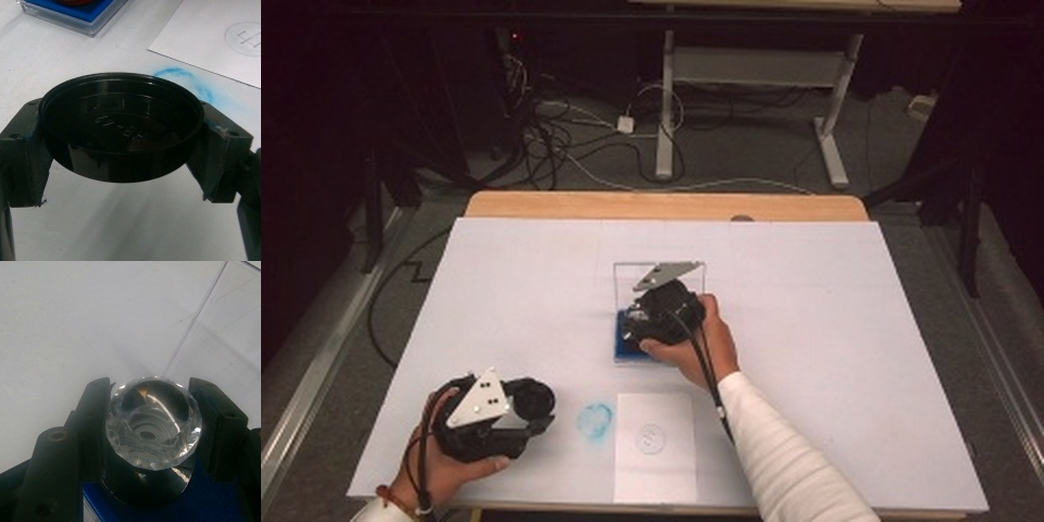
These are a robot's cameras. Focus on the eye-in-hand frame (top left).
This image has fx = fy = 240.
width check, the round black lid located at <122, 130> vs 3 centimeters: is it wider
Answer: yes
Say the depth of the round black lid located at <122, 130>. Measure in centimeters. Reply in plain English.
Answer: Estimated at 10.1 centimeters.
